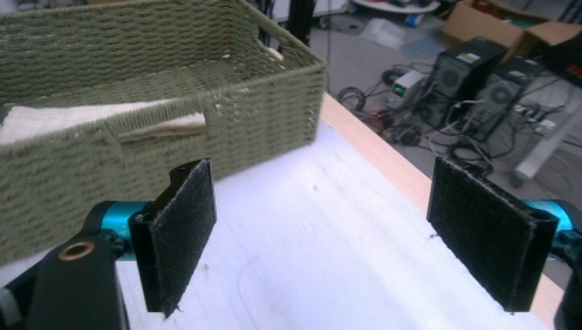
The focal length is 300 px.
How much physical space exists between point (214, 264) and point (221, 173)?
0.110 m

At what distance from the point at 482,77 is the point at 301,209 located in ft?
4.978

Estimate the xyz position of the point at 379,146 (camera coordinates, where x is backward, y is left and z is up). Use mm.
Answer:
(-461, -137, 28)

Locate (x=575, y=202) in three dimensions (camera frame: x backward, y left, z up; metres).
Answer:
(-1.317, -1.266, -0.170)

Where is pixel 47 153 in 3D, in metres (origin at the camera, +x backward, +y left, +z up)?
(-0.233, 0.192, 0.009)

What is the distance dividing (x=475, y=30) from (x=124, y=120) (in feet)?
8.205

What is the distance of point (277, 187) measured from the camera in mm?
365

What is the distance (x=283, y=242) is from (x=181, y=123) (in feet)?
0.661

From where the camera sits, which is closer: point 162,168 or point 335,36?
point 162,168

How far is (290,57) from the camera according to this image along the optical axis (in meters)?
0.394

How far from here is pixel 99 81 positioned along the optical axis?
0.452 meters

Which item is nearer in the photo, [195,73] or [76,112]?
[76,112]

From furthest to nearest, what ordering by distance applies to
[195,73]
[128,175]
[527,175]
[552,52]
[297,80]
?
[552,52] → [527,175] → [195,73] → [297,80] → [128,175]

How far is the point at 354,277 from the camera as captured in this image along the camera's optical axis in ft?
0.978

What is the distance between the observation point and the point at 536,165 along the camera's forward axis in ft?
4.394

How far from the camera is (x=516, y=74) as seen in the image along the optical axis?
133.7 centimetres

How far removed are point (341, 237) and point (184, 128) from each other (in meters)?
0.238

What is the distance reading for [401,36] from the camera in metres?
2.370

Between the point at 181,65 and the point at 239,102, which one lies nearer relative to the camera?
the point at 239,102

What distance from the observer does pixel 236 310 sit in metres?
0.266

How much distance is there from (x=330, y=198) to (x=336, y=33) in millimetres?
2225

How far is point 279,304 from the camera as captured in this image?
0.273m

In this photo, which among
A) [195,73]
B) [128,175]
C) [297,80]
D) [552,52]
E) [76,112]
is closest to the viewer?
[128,175]
